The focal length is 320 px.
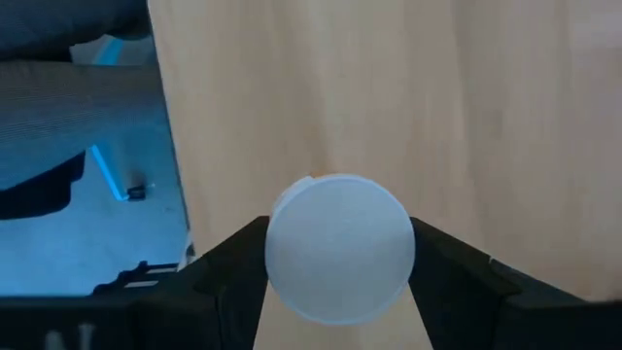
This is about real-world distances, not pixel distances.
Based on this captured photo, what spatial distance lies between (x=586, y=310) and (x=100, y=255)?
1566 millimetres

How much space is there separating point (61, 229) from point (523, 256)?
5.263ft

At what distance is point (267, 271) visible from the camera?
9.1 centimetres

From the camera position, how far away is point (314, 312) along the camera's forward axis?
0.09 metres

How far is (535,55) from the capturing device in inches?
8.82

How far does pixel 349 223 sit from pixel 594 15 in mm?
254

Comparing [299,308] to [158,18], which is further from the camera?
[158,18]

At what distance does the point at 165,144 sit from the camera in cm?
116.3

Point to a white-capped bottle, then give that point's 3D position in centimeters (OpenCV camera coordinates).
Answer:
[338,247], at (0.8, 2.1, 9.0)

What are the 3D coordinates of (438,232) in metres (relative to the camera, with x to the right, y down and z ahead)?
(0.035, 0.016, 0.087)

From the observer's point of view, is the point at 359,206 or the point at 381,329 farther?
the point at 381,329

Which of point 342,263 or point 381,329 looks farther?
point 381,329

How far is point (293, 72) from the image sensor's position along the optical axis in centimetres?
21.0

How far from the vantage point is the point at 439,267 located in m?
0.08

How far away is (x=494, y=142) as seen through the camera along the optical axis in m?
0.24

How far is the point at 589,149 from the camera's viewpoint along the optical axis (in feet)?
0.74

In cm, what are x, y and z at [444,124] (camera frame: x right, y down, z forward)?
(8.4, -3.1, 19.9)

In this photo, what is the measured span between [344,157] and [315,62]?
2.56 inches
